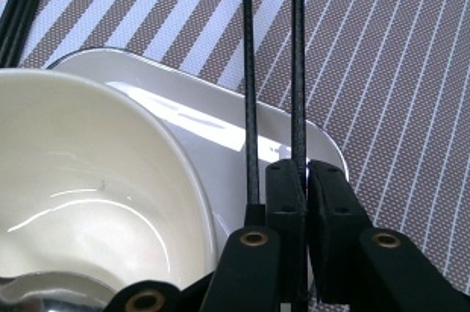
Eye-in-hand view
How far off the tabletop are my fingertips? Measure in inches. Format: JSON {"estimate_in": 1.8}
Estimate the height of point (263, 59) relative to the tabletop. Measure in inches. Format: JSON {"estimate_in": 0.0}
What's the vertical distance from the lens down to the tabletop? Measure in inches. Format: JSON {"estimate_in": 6.0}
